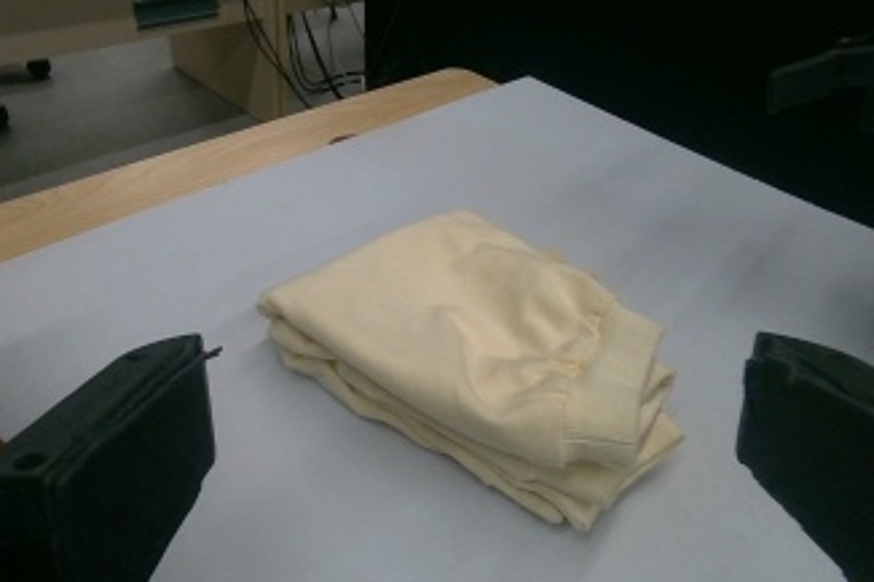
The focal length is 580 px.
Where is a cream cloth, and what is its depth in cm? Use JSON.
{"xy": [457, 333], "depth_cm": 29.7}
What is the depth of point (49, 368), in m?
0.298
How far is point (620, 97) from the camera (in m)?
1.129
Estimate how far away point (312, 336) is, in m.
0.283
